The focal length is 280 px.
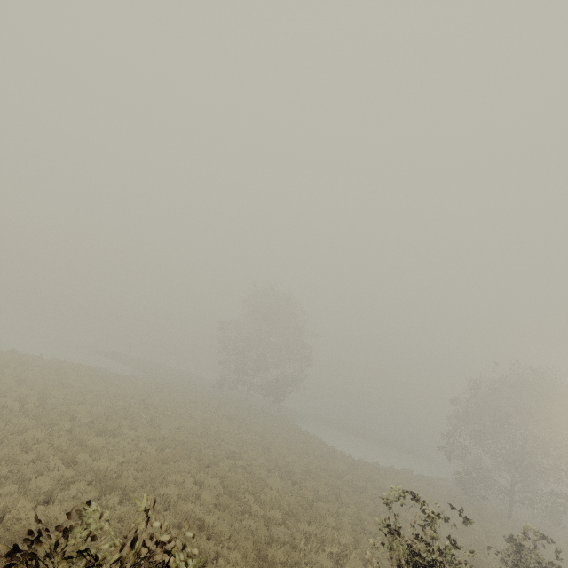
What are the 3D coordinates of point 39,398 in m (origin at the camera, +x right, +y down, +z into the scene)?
(-12.76, 5.95, 14.82)

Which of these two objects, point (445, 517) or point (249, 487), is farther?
point (249, 487)

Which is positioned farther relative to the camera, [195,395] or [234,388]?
[234,388]

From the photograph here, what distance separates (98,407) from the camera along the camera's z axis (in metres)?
16.1

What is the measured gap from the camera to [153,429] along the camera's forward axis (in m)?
16.7

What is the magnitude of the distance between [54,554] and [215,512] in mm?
8562

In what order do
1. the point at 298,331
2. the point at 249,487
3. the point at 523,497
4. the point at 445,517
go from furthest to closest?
the point at 298,331
the point at 523,497
the point at 249,487
the point at 445,517

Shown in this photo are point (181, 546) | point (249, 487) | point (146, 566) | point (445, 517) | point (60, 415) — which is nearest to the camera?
point (146, 566)

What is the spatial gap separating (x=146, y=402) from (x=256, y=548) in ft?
50.2

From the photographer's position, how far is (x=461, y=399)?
3312cm

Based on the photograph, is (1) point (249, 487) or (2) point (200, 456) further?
(2) point (200, 456)

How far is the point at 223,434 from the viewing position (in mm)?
20219

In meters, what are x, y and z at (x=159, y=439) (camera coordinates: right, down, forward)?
(-7.01, 8.76, 15.98)

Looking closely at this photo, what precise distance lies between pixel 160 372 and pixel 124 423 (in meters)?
28.1

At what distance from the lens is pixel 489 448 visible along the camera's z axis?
26500 mm

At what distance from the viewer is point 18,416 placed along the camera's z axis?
12.3 meters
